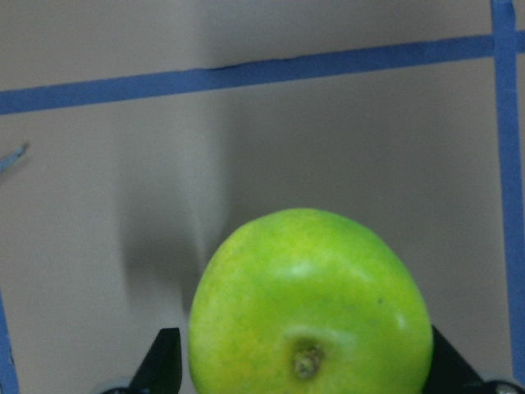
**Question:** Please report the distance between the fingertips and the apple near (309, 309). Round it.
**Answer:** approximately 4 cm

